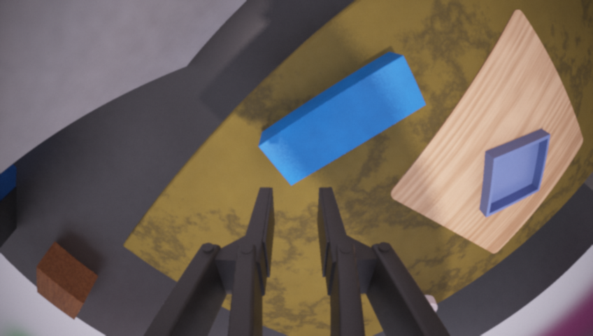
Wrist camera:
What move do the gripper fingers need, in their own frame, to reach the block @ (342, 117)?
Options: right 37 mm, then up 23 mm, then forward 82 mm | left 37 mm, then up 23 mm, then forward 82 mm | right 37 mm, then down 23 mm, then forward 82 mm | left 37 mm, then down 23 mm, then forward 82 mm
right 37 mm, then up 23 mm, then forward 82 mm
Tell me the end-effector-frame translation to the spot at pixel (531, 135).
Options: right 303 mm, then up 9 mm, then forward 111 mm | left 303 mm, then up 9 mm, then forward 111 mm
right 303 mm, then up 9 mm, then forward 111 mm
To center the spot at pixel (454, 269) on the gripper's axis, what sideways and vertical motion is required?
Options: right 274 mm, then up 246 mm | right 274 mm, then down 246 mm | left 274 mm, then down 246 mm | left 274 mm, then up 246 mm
right 274 mm, then down 246 mm
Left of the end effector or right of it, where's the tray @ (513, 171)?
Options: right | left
right
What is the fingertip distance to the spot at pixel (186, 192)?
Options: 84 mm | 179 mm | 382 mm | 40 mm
179 mm
